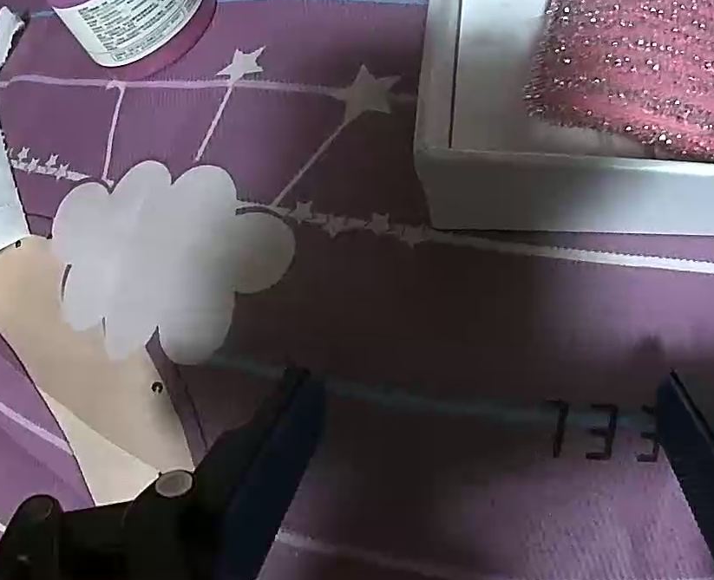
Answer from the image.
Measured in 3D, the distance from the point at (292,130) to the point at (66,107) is 11 cm.
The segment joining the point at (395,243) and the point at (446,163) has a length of 4 cm.
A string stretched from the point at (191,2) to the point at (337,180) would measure 9 cm.
